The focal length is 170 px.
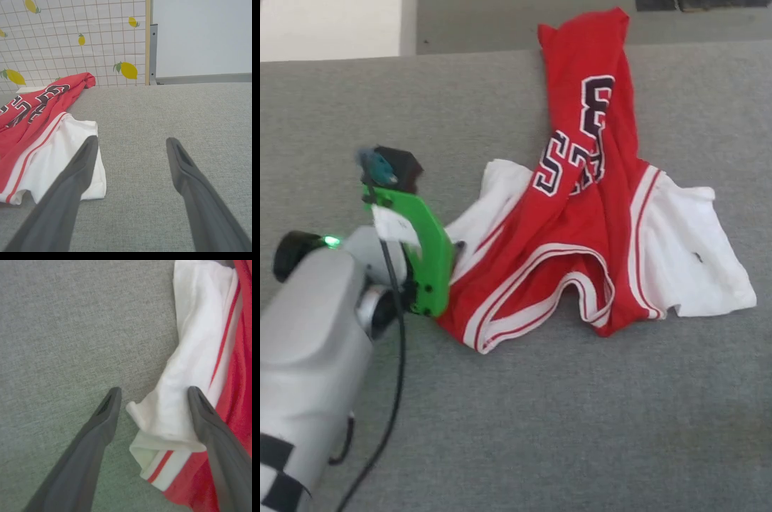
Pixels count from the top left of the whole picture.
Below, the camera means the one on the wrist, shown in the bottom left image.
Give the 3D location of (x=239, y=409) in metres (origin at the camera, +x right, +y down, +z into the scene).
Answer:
(0.075, 0.016, 0.106)

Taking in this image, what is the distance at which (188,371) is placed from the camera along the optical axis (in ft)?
0.343

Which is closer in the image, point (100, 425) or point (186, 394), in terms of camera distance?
point (100, 425)

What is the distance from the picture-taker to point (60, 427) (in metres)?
0.108

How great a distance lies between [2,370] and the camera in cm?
11.0

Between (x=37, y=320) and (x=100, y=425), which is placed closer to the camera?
(x=100, y=425)

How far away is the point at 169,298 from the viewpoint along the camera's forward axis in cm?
11.6

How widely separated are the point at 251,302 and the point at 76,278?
0.119 meters

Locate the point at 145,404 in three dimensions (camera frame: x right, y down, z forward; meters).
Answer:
(0.012, 0.011, 0.105)

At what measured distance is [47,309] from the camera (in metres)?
0.114

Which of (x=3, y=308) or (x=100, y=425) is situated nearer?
(x=100, y=425)

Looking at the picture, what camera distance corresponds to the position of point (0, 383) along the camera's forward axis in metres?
0.110

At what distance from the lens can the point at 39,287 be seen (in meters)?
0.115

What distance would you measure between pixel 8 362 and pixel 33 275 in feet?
0.197

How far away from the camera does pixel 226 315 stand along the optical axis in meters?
0.111

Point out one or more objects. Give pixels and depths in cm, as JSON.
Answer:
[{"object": "white sleeve", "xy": [169, 414], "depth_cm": 9.9}]

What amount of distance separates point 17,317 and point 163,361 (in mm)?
96

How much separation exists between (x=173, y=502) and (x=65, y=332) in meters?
0.124
